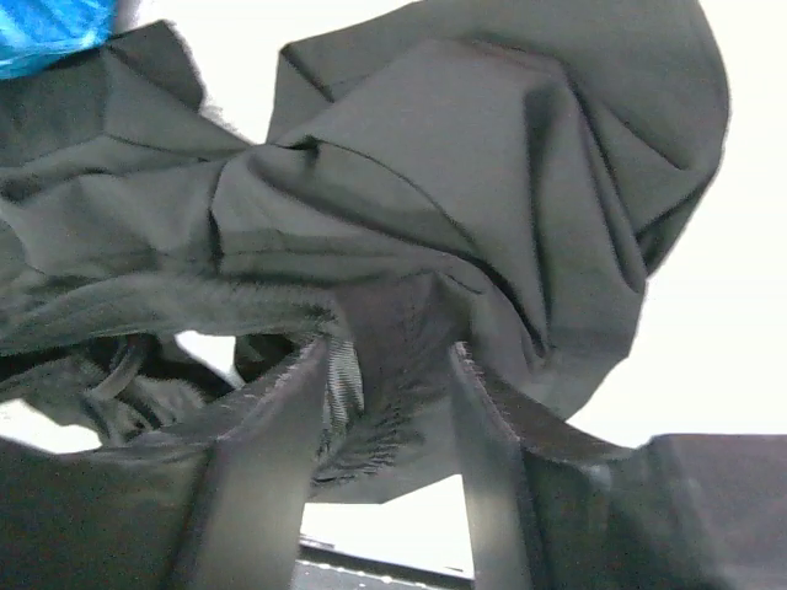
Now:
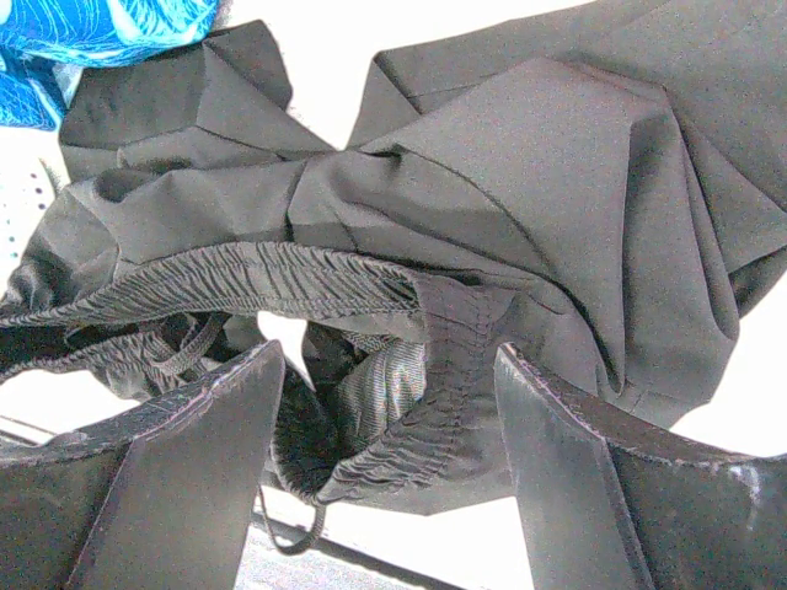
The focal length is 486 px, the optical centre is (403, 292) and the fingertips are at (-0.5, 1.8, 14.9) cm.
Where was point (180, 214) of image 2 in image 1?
[94, 221]
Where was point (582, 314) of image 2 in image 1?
[501, 288]
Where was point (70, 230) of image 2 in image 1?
out of view
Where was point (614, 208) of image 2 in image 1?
[519, 181]
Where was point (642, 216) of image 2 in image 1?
[548, 186]
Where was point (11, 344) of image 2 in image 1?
out of view
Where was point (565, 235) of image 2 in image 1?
[477, 211]
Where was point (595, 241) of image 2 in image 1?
[505, 215]
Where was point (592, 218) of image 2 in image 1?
[500, 192]
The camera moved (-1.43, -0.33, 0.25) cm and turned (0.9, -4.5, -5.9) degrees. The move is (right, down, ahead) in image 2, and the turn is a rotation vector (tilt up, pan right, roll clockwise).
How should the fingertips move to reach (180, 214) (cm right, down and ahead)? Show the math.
Same point in image 1: (94, 221)
Lens distortion: small
Corrected for the turn = (94, 221) rotated by (-0.9, 4.5, 5.9) degrees = (154, 204)
Parallax in x = 154 − 180 = -26 px
Pixels from centre = 154 − 403 = -249 px
Depth = (focal length × move right − pixels from centre × move ahead) ÷ parallax = (486 × (-1.43) − (-249) × 0.25) ÷ (-26) = (-694.98 − (-62.25)) ÷ (-26) = -632.73 ÷ (-26) = 24.3 cm
Right of the camera ≈ -11.3 cm
Down from the camera ≈ -3.9 cm
From the fingertips = (right, down, depth) − fingertips = (-11.3, -3.9, 24.3) − (-0.5, 1.8, 14.9) = (-10.8, -5.7, 9.4) cm
Between the fingers? no
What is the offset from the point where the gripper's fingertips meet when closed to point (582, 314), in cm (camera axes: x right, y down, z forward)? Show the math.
Same point in image 1: (501, 288)
Lens distortion: small
Corrected for the turn = (501, 288) rotated by (-0.9, 4.5, 5.9) degrees = (541, 308)
Parallax in x = 541 − 582 = -41 px
Pixels from centre = 541 − 403 = 138 px
Depth = (focal length × move right − pixels from centre × move ahead) ÷ parallax = (486 × (-1.43) − 138 × 0.25) ÷ (-41) = (-694.98 − 34.5) ÷ (-41) = -729.48 ÷ (-41) = 17.8 cm
Right of the camera = (x − centre x) × depth ÷ focal length = (582 − 403) × 17.8 ÷ 486 = 6.6 cm
Down from the camera = (y − centre y) × depth ÷ focal length = (314 − 292) × 17.8 ÷ 486 = 0.8 cm
From the fingertips = (right, down, depth) − fingertips = (6.6, 0.8, 17.8) − (-0.5, 1.8, 14.9) = (7.1, -1.0, 2.9) cm
Between the fingers? no
